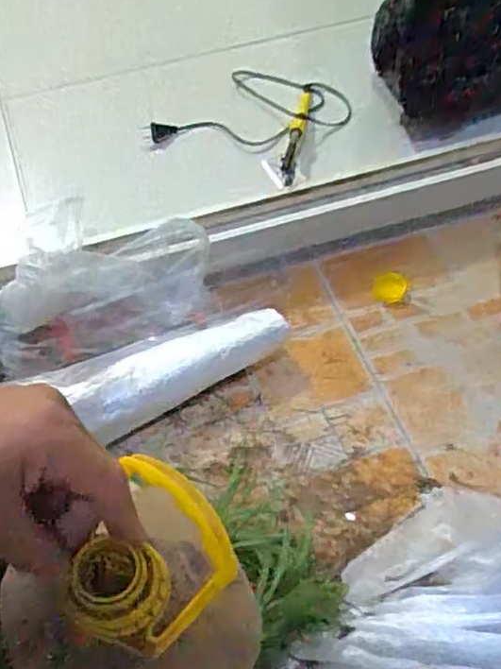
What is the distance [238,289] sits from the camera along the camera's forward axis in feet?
2.779

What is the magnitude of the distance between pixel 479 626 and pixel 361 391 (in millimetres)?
337

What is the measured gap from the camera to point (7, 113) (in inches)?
41.39

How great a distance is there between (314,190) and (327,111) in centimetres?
19.5

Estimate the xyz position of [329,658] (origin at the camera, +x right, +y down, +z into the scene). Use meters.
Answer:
(0.062, 0.253, 0.482)

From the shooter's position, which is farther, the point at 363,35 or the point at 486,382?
the point at 363,35

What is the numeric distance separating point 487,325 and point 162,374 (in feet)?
1.329

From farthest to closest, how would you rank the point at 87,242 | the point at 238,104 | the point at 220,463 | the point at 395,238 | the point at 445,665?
the point at 238,104 > the point at 395,238 > the point at 87,242 > the point at 220,463 > the point at 445,665

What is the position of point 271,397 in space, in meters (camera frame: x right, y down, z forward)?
(0.024, 0.076, 0.768)

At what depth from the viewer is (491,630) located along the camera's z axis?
1.529 feet

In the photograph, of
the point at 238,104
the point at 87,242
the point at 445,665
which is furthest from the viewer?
the point at 238,104

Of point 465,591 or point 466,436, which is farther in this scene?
point 466,436

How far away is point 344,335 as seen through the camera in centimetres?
82.3

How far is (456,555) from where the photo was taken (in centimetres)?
50.3

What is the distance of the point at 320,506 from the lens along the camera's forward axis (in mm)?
682

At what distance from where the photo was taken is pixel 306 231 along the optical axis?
887 mm

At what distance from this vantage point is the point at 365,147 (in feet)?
3.417

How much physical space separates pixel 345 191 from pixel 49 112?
0.495 meters

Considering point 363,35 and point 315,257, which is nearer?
point 315,257

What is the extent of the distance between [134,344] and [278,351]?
0.176 metres

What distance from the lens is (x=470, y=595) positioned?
485 millimetres

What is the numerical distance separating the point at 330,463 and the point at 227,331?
194 millimetres

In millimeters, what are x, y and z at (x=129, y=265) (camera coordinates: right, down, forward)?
(-147, -81, 783)
